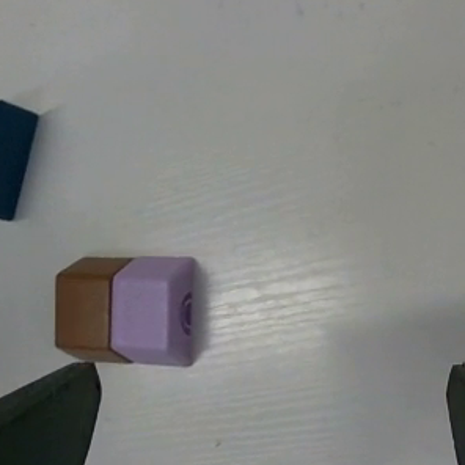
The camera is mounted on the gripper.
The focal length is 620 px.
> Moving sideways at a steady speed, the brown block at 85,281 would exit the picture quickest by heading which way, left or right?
left
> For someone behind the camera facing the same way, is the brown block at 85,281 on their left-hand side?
yes
